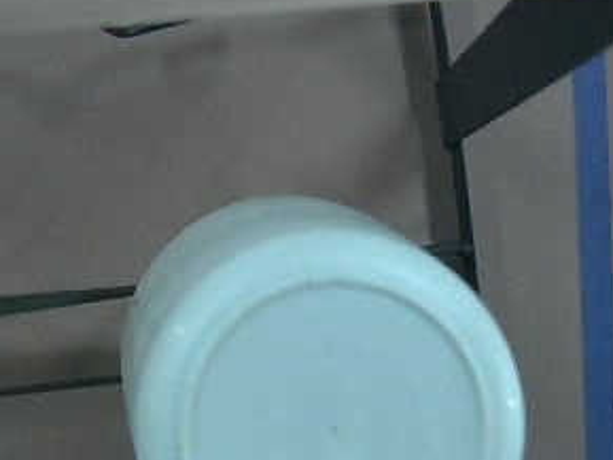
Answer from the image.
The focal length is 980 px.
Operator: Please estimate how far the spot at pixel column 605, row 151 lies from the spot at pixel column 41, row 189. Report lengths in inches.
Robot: 6.7
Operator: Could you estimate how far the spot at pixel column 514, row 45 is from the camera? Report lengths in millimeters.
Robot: 201
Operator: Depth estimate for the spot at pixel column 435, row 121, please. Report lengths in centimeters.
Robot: 30.1
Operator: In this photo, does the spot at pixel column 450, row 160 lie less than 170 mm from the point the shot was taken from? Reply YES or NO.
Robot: NO
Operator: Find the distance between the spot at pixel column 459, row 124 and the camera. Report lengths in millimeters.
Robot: 272
